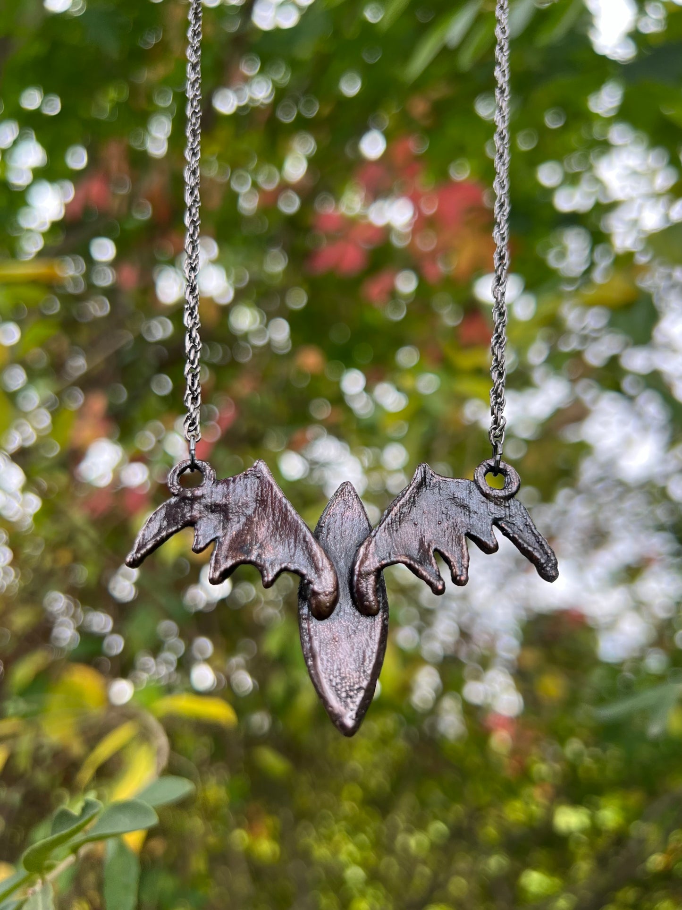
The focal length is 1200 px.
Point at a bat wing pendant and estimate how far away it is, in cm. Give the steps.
Location: (346, 627)
Edges: (344, 483), (346, 735)
Size in pixels = √((346 - 344)² + (735 - 483)²) = 252 px
True size ≈ 3.4 cm
Distance = focal length × true size / size in pixels = 1200 × 3.4 / 252 = 16.2 cm
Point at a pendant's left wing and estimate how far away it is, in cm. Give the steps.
Location: (244, 531)
Edges: (165, 502), (334, 572)
Size in pixels = √((334 - 165)² + (572 - 502)²) = 183 px
True size ≈ 2.5 cm
Distance = focal length × true size / size in pixels = 1200 × 2.5 / 183 = 16.4 cm
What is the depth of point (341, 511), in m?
0.17
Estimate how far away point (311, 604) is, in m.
0.17
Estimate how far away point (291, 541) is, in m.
0.17
